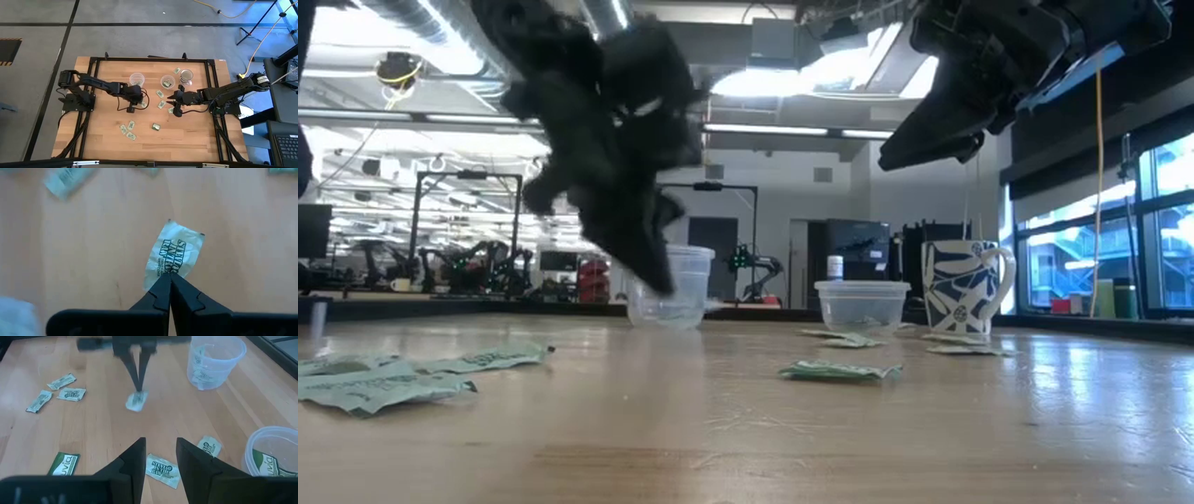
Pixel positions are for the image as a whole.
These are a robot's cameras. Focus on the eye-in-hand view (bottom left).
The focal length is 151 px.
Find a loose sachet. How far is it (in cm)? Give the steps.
Pixel: (162, 469)
Edge pixels: (158, 480), (166, 460)
Apparent size = √((166 - 158)² + (480 - 460)²) = 22 px
Physical size ≈ 3.3 cm
Depth = focal length × physical size / apparent size = 151 × 3.3 / 22 = 22.6 cm
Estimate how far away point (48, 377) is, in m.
0.38
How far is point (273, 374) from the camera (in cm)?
35.6
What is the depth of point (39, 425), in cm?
29.3
